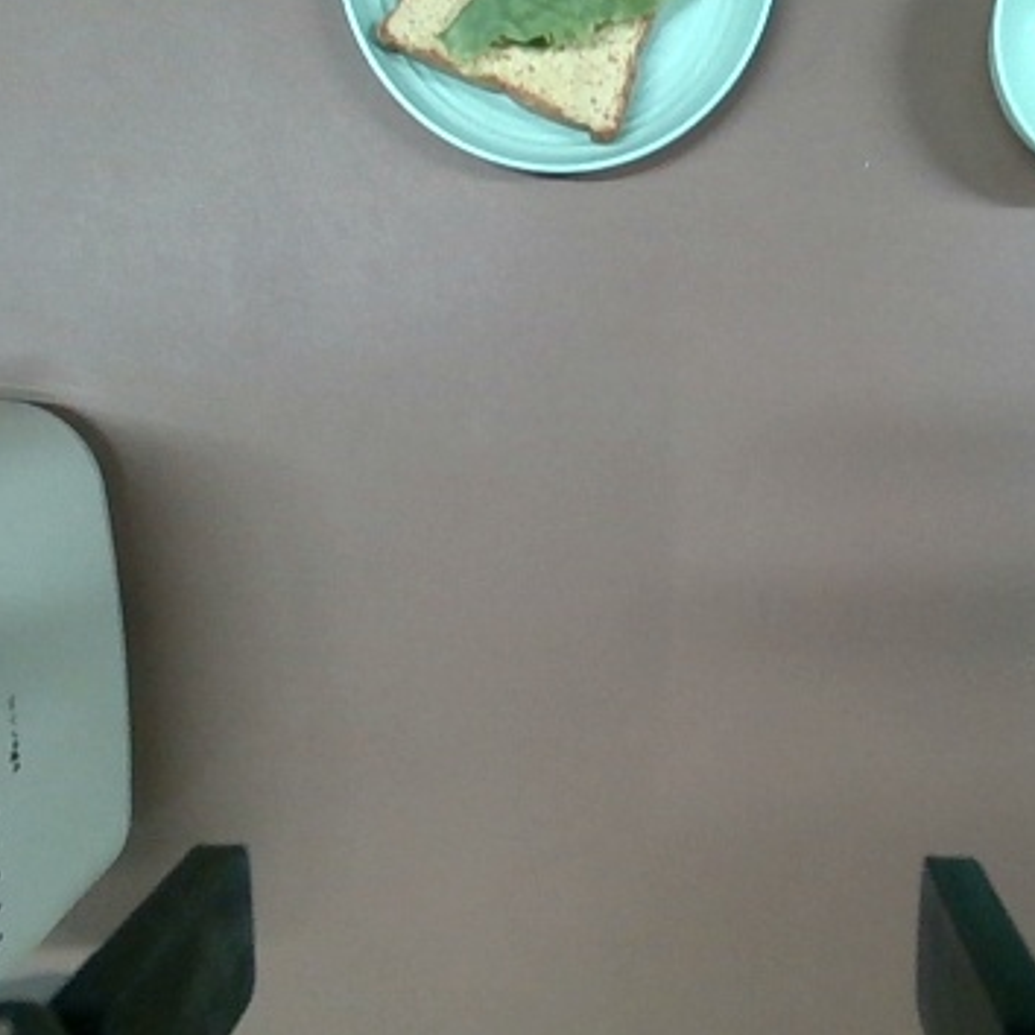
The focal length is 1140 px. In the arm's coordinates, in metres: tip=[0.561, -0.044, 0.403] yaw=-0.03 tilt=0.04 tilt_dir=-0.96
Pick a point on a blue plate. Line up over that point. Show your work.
Blue plate: at (703, 39)
Spot straight below the gripper: (620, 521)
Error right in the image ≈ 0.044 m
Error up in the image ≈ 0.224 m
Image right, in the arm's axes = (cos(yaw), sin(yaw)) = (cos(-0.03), sin(-0.03)) = (1.000, -0.030)
Image up, in the arm's axes = (-sin(yaw), cos(yaw)) = (0.030, 1.000)
Move = error right · image right + error up · image up = 0.044 · (1.000, -0.030) + 0.224 · (0.030, 1.000) = (0.051, 0.223) m
New position = tip + move = (0.561, -0.044) + (0.051, 0.223) = (0.612, 0.179) m
Length of the move = √(0.051² + 0.223²) = 0.229 m
Lined up before the move (within 0.02 m)? 0.229 ≥ 0.02, so no
